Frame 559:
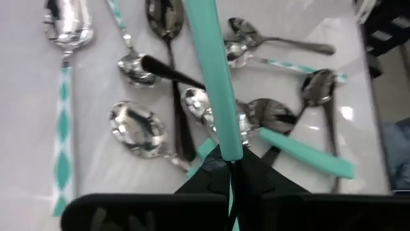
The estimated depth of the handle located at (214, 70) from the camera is 2.9 inches.
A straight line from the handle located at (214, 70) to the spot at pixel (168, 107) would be 5.5 inches long.
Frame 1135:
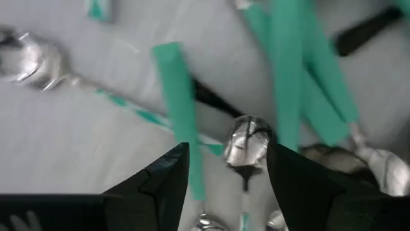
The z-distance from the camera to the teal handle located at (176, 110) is 5.2 inches.
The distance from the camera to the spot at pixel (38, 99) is 6.1 inches.
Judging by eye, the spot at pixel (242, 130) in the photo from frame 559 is 7.8 inches from the camera.
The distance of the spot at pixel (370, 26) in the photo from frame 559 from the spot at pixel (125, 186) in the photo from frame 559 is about 25.7 inches.
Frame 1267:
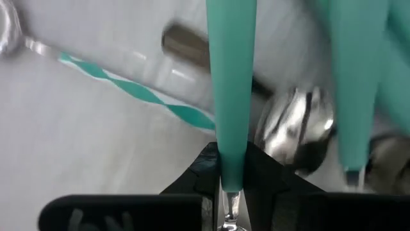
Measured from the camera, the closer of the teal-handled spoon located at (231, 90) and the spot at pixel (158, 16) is the teal-handled spoon located at (231, 90).
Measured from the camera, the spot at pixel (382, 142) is 3.9 inches away.
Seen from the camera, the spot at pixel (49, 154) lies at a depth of 4.7 inches.
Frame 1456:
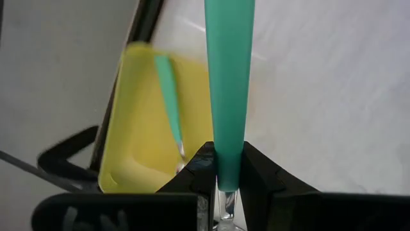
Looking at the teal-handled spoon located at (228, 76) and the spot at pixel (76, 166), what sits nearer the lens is the teal-handled spoon located at (228, 76).
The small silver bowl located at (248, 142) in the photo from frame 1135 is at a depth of 5.5 inches.
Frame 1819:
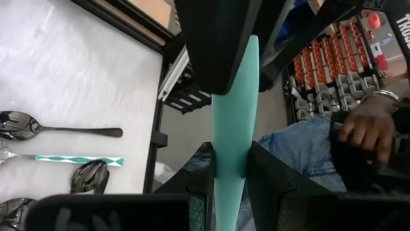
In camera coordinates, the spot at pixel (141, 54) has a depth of 17.9 inches.
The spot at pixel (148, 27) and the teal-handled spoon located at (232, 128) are 18.5 inches apart.
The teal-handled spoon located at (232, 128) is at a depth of 3.4 inches.
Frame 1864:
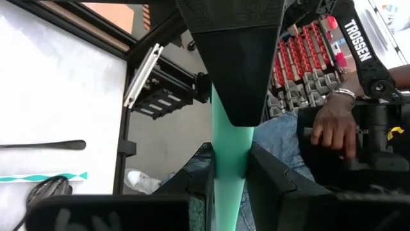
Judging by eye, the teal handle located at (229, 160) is 3.9 inches from the camera.
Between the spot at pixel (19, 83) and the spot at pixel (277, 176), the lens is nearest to the spot at pixel (277, 176).
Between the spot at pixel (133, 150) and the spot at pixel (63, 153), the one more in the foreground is the spot at pixel (63, 153).
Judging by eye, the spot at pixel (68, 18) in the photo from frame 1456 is 42.7 inches from the camera.
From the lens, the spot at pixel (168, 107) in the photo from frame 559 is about 8.1 inches away.
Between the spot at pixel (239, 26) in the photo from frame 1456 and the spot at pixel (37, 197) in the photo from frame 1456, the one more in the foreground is the spot at pixel (239, 26) in the photo from frame 1456.
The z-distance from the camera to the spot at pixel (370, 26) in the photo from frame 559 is 20.2 inches.
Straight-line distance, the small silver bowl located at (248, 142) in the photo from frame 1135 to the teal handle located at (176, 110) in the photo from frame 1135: 2.1 inches.
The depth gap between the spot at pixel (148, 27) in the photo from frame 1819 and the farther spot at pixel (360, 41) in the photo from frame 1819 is 89.9 inches.
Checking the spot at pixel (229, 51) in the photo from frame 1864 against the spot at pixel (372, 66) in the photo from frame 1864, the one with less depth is the spot at pixel (229, 51) in the photo from frame 1864.
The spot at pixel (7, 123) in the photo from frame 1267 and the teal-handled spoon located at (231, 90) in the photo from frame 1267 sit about 5.2 inches from each other.
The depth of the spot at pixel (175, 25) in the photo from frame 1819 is 21.6 inches.
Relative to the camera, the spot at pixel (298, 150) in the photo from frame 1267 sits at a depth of 3.8 inches.
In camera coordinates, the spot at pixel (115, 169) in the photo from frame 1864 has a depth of 15.1 inches.
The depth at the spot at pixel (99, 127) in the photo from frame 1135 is 6.3 inches.
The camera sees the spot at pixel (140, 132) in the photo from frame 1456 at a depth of 11.1 inches.
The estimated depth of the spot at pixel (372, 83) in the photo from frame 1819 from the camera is 102.4 inches.
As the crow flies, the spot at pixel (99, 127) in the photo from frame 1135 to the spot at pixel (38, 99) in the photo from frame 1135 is 2.0 inches.
